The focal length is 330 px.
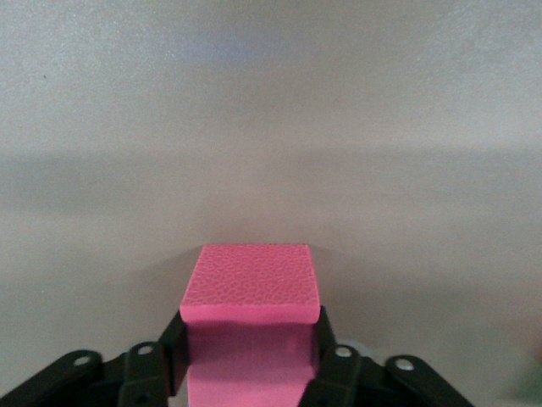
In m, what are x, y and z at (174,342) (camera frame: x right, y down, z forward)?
(-0.038, 0.051, 0.124)

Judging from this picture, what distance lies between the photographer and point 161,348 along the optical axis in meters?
0.118

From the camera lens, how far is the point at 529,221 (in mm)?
183

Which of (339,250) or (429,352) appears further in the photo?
(429,352)

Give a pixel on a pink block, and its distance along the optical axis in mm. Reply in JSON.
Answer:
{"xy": [251, 326], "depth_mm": 131}

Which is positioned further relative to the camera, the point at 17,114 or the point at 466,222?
the point at 466,222

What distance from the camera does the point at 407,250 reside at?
0.186m

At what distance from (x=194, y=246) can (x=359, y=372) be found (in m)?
0.109

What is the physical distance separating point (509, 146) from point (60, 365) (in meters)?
0.219

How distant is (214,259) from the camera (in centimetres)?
16.2

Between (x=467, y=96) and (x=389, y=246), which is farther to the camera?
(x=389, y=246)

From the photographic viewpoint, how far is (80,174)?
0.168 m

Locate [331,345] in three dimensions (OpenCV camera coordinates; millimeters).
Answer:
(21, 51, 121)

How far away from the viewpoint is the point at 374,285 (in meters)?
0.192

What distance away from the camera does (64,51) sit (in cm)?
15.1

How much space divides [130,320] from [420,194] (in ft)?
0.595

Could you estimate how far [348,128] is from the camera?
165mm

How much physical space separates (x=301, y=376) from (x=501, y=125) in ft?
0.516
